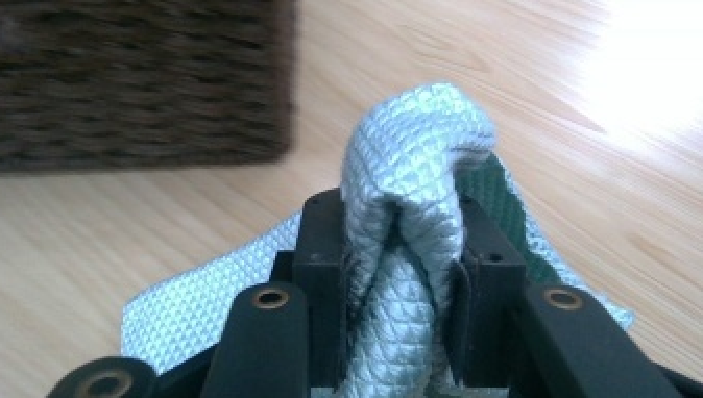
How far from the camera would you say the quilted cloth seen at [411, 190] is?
7.7 centimetres
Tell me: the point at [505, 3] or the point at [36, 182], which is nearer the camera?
the point at [36, 182]
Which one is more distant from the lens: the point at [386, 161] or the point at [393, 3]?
the point at [393, 3]
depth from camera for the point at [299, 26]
27.9 centimetres
